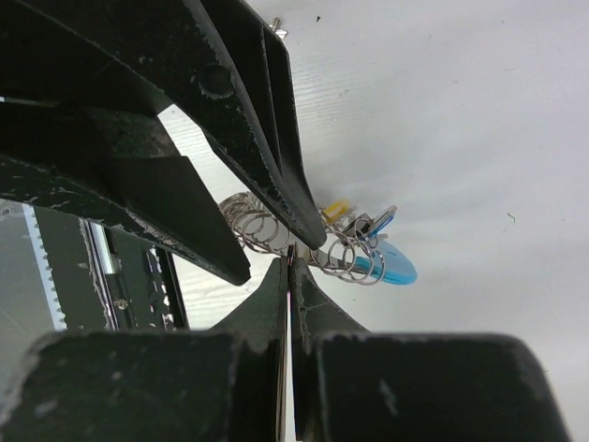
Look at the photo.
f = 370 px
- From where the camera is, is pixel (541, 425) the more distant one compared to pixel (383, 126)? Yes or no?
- no
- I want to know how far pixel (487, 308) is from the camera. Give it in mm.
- Looks like 318 millimeters.
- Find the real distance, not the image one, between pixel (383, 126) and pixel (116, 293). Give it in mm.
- It's about 296 millimeters.
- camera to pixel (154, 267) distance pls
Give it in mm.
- Approximately 350 millimeters.
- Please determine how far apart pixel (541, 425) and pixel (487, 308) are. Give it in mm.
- Around 330 millimeters, point to point.
